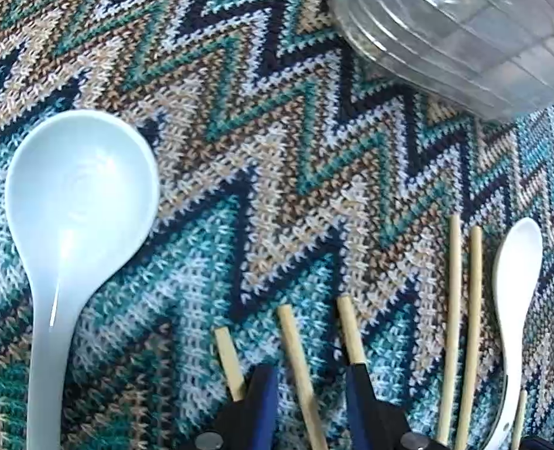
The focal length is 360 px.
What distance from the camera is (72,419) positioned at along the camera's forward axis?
9.2cm

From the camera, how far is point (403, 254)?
14.7 cm

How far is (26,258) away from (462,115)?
8.62 inches

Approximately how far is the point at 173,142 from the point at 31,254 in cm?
6.2

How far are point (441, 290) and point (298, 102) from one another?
10.5 centimetres

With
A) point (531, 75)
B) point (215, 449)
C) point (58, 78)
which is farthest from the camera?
point (531, 75)

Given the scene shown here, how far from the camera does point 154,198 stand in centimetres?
10.3

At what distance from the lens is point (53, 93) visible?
11.3cm

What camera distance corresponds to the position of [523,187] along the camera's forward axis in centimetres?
19.3

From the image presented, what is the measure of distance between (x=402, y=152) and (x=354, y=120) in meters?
0.028

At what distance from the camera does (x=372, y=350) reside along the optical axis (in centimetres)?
13.3

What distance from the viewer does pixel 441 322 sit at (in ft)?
0.482

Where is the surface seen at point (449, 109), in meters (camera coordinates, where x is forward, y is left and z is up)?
(0.181, -0.095, 0.069)

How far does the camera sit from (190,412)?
0.106m

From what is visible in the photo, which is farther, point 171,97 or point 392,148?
point 392,148

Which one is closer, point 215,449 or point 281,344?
point 215,449

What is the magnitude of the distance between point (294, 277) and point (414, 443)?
0.073 meters

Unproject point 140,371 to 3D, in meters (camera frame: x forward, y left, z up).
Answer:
(0.104, 0.046, -0.046)

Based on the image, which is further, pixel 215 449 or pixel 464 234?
pixel 464 234

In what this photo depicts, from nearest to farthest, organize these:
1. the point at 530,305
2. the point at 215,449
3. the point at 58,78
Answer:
1. the point at 215,449
2. the point at 58,78
3. the point at 530,305

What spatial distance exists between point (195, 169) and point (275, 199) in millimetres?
31

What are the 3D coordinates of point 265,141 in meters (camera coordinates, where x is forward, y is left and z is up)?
(0.137, 0.005, 0.032)

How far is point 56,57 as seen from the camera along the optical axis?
4.55 inches
